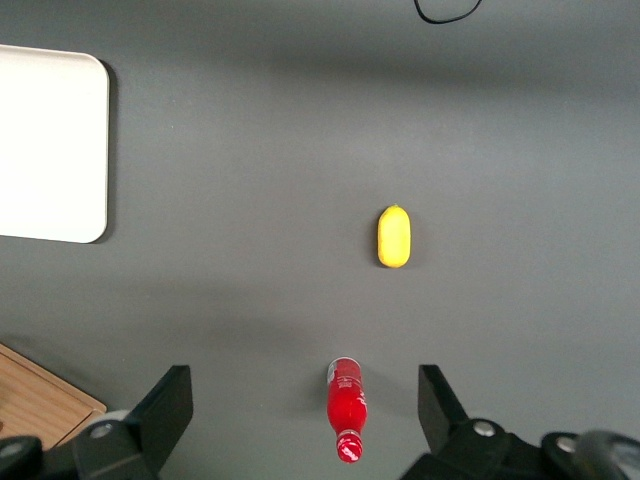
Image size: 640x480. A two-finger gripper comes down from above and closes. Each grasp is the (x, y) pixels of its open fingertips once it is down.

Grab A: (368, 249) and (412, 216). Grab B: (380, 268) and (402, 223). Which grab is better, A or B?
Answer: A

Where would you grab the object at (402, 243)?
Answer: [[369, 236], [412, 234]]

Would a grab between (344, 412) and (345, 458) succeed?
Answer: Yes

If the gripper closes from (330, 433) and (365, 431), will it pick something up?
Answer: Yes

